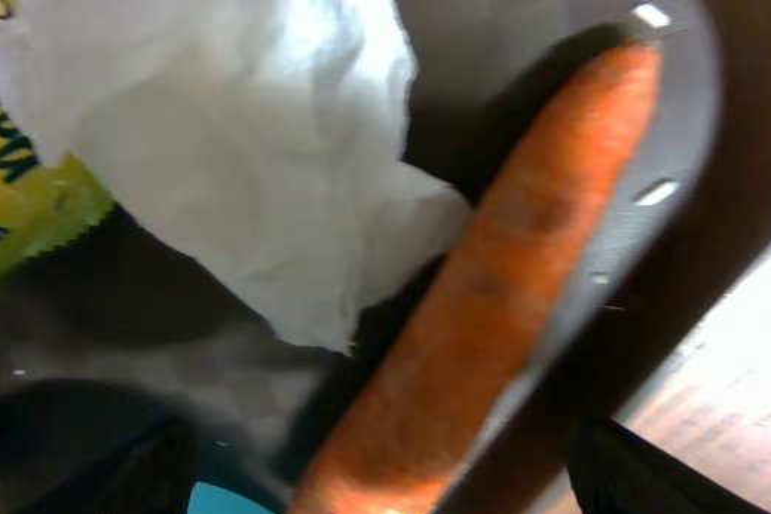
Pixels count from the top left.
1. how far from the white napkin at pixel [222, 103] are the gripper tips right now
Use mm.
The gap is 70 mm.
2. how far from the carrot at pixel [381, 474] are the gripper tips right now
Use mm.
The gap is 12 mm.
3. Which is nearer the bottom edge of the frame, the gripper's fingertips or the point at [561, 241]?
The gripper's fingertips are nearer the bottom of the frame than the point at [561, 241].
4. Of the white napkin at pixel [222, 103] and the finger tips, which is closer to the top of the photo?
The white napkin at pixel [222, 103] is nearer the top of the photo than the finger tips.
